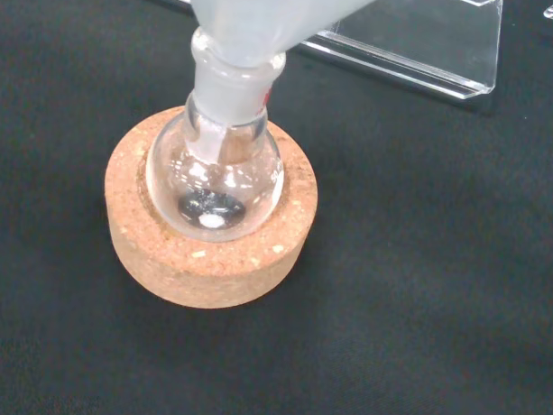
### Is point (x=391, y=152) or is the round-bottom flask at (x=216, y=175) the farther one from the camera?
point (x=391, y=152)

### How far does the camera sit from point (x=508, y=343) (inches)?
8.7 in

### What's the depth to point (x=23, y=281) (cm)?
19.9 cm

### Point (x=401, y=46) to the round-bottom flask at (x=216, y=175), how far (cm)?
16.9 cm

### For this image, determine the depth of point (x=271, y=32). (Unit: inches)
5.2 in

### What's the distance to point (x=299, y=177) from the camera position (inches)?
8.2 in

